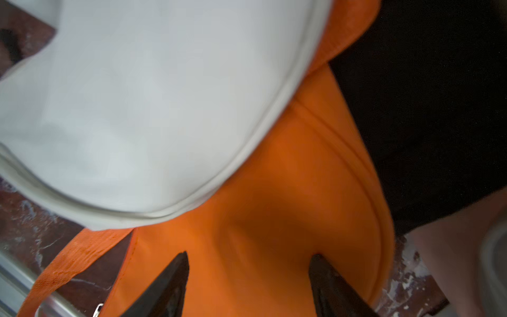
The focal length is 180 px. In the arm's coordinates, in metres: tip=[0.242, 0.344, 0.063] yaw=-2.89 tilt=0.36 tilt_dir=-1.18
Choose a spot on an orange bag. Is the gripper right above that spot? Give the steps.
Orange bag: at (252, 251)
Going straight down, the gripper lands at: (249, 250)
Gap right in the image ≈ 0.002 m
Gap up in the image ≈ 0.000 m
Image right, in the arm's axes = (cos(yaw), sin(yaw)) = (cos(-2.89), sin(-2.89)) = (-0.969, -0.249)
Image up, in the arm's axes = (-sin(yaw), cos(yaw)) = (0.249, -0.969)
Move = gap right × image right + gap up × image up = 0.002 × (-0.969, -0.249) + 0.000 × (0.249, -0.969) = (-0.002, 0.000) m
Target = tip + move = (0.242, 0.344) + (-0.002, 0.000) = (0.240, 0.344) m
Length of the move = √((-0.002)² + 0.000²) = 0.002 m
Lined up (within 0.02 m)? 0.002 < 0.02, so yes
